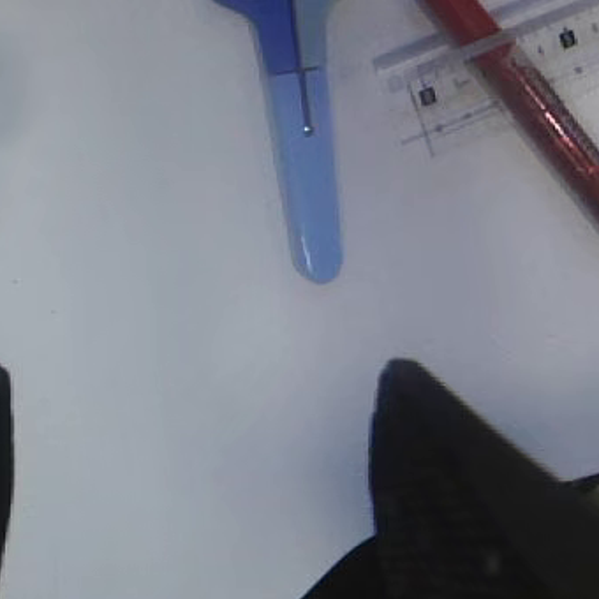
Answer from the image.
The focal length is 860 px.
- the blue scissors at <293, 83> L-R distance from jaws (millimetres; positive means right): 32
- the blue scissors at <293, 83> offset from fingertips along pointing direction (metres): 0.161
